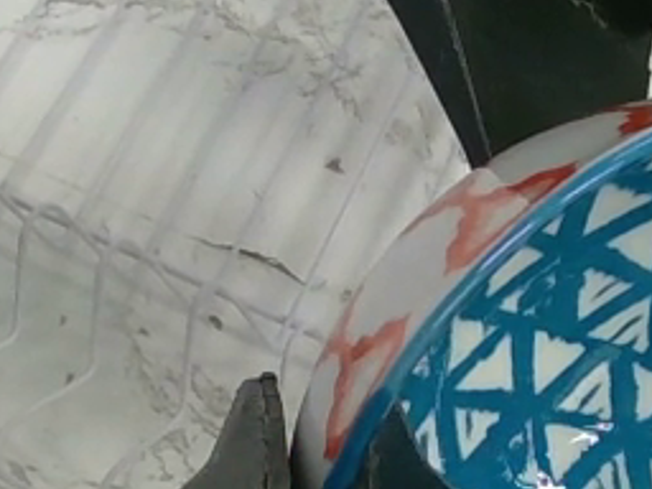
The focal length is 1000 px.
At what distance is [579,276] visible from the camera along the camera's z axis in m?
0.16

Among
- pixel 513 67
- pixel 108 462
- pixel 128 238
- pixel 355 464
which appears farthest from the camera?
pixel 128 238

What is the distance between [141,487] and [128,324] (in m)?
0.06

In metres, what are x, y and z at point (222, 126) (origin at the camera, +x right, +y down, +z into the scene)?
(-0.043, -0.050, 0.425)

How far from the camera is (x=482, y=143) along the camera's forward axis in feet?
0.56

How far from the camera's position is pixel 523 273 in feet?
0.53

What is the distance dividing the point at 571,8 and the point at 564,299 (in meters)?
0.06

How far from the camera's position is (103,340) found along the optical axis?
388 millimetres

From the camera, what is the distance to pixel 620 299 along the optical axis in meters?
0.17

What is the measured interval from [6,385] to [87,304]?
0.142 feet

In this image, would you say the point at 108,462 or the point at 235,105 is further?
the point at 235,105

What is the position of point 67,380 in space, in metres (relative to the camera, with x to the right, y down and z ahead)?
(-0.098, 0.052, 0.381)

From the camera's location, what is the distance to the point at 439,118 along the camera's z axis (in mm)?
437

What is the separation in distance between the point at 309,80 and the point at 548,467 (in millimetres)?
289

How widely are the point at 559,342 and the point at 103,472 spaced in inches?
9.69

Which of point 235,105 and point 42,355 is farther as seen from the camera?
point 235,105

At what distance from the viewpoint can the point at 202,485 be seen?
101 mm

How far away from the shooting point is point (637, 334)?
0.17 m

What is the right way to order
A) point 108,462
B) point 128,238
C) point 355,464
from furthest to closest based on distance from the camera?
point 128,238, point 108,462, point 355,464

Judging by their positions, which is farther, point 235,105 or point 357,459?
point 235,105

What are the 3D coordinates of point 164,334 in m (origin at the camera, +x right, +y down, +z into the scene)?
(-0.063, 0.036, 0.391)

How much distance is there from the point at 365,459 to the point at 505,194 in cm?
3.3

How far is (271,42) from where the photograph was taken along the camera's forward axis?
1.448 ft
